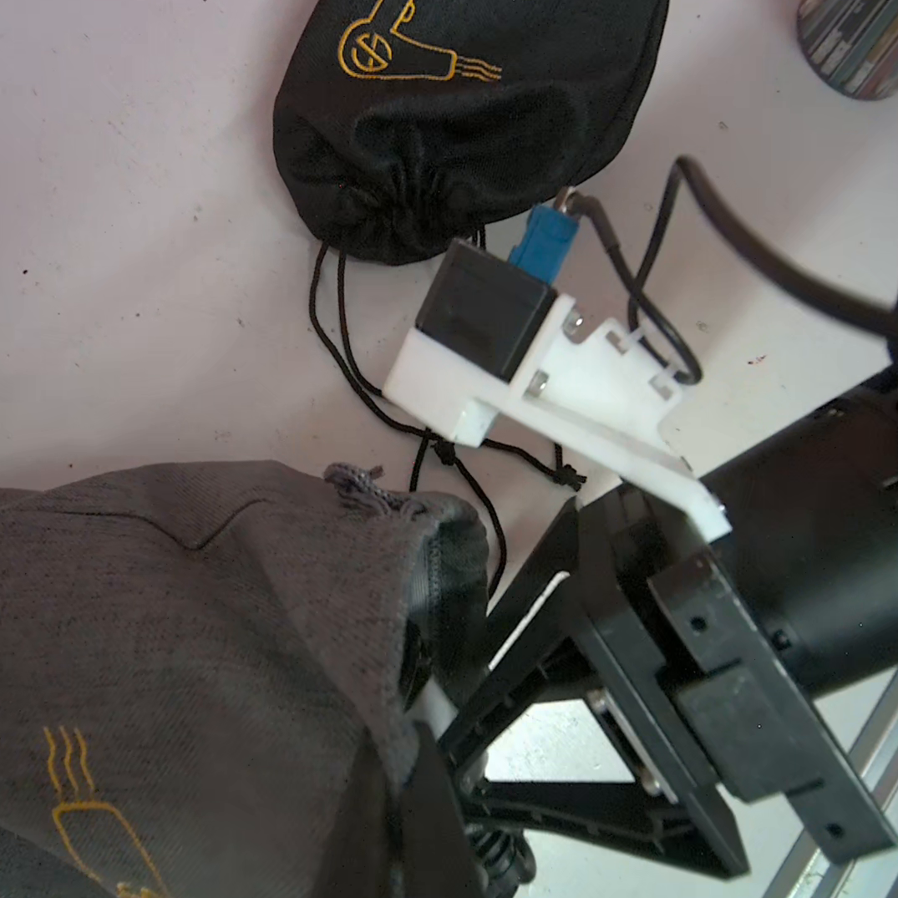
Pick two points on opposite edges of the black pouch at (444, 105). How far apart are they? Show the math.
Actual span ≈ 16.7 cm
Edge pixels: (275, 105), (638, 105)
Apparent span = 638 - 275 = 363 px
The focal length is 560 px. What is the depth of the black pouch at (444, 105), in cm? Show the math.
Depth = focal length · actual span / apparent span = 560 · 16.7 / 363 = 25.8 cm
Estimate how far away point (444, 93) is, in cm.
23.0
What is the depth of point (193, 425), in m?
0.257
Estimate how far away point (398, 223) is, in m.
0.268
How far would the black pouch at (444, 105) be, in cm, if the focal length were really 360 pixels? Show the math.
Depth = focal length · actual span / apparent span = 360 · 16.7 / 363 = 16.6 cm
